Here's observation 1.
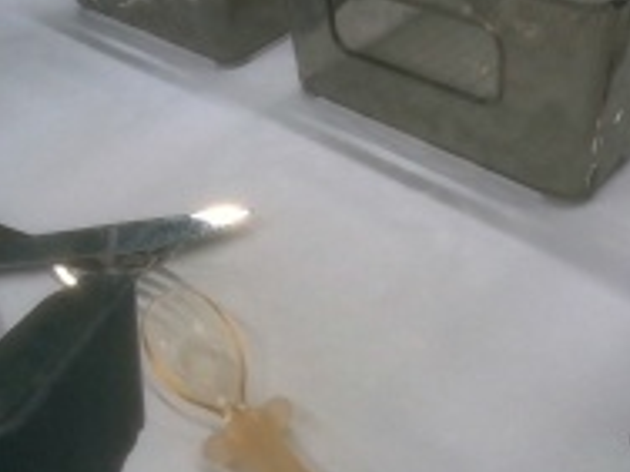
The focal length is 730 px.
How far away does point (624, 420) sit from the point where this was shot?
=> 19.7 cm
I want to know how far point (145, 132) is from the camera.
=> 34.0 cm
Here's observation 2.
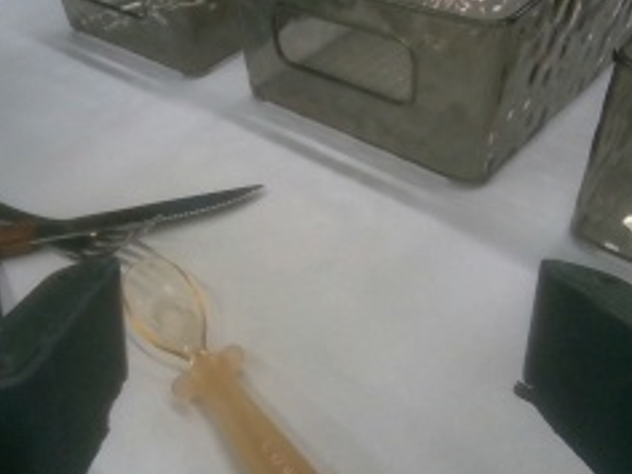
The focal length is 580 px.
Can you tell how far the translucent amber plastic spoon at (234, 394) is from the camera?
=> 19.0 cm
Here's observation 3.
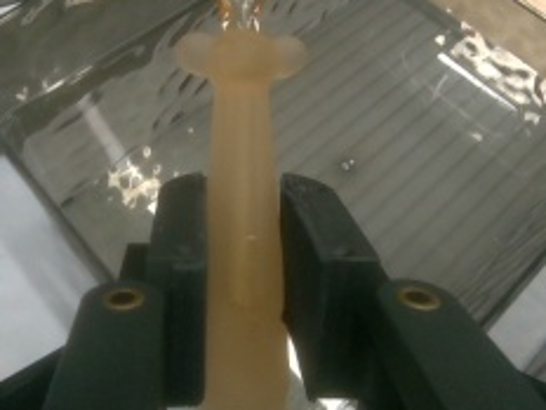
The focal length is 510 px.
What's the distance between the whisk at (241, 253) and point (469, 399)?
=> 3.8 cm
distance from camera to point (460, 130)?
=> 28.4 cm
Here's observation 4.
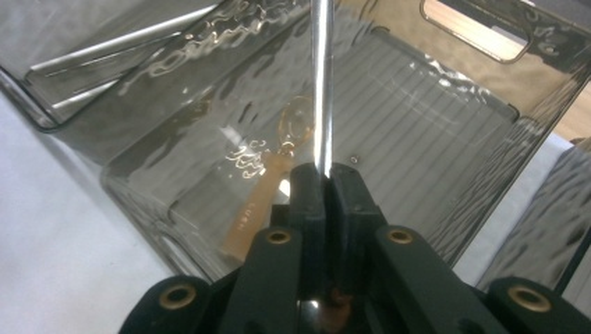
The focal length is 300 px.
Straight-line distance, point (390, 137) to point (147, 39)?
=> 24.0 cm
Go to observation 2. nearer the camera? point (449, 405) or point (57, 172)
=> point (449, 405)
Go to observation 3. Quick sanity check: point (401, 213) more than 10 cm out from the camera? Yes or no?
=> yes
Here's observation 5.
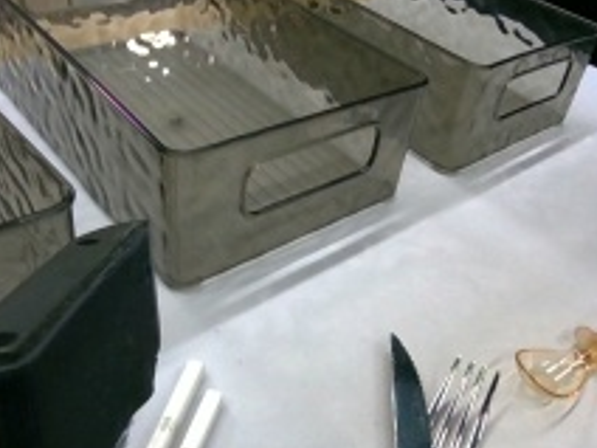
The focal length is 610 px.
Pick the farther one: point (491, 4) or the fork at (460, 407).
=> point (491, 4)
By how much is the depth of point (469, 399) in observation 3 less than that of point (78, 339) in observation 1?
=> 2.5 cm
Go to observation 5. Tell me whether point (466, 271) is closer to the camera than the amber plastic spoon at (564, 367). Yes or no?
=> no
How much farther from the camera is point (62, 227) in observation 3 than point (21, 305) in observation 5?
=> 8.2 cm
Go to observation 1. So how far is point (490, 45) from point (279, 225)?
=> 9.9 cm
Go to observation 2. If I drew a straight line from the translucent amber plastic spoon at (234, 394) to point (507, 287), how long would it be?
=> 10.9 cm
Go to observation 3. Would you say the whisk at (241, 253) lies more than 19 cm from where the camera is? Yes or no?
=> no
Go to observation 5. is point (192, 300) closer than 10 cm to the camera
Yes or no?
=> no
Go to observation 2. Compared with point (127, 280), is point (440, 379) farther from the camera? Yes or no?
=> no
